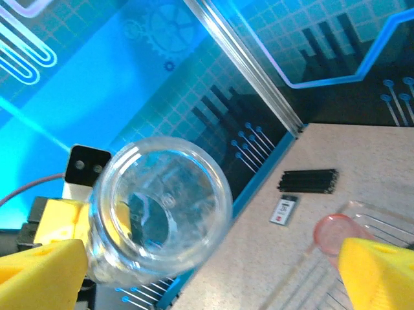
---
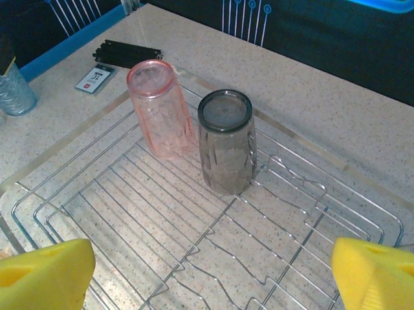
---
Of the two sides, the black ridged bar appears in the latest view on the left.
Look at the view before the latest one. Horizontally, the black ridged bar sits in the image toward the right.
